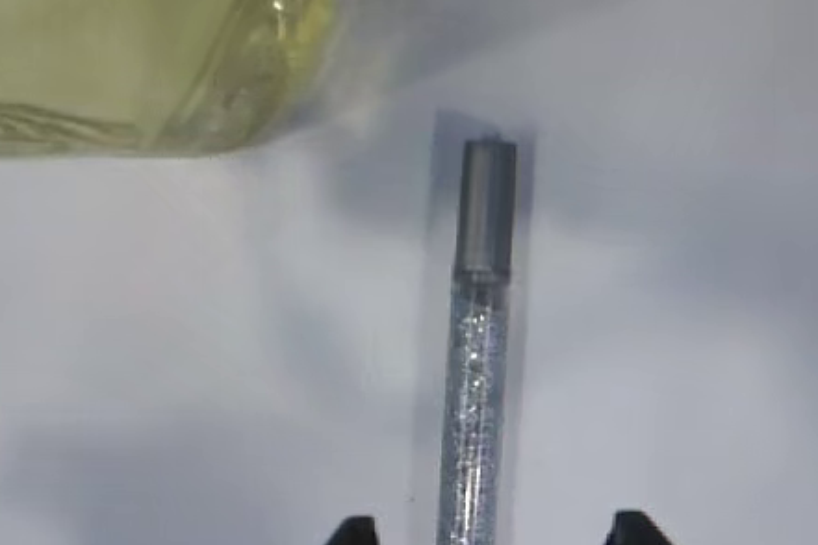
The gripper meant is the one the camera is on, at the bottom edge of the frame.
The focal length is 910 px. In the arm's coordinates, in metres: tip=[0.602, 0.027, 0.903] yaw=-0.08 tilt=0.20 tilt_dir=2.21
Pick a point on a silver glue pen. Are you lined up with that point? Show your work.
Silver glue pen: at (477, 360)
Going straight down, the gripper lands at: (535, 334)
Gap right in the picture ≈ -0.014 m
Gap up in the picture ≈ -0.004 m
Picture right, in the arm's axes = (cos(yaw), sin(yaw)) = (cos(-0.08), sin(-0.08)) = (0.997, -0.080)
Picture up, in the arm's axes = (-sin(yaw), cos(yaw)) = (0.080, 0.997)
Move = gap right · picture right + gap up · picture up = -0.014 · (0.997, -0.080) + (-0.004) · (0.080, 0.997) = (-0.014, -0.003) m
New position = tip + move = (0.602, 0.027) + (-0.014, -0.003) = (0.588, 0.024) m
Distance to move = √((-0.014)² + (-0.003)²) = 0.014 m
Lined up (within 0.02 m)? 0.014 < 0.02, so yes
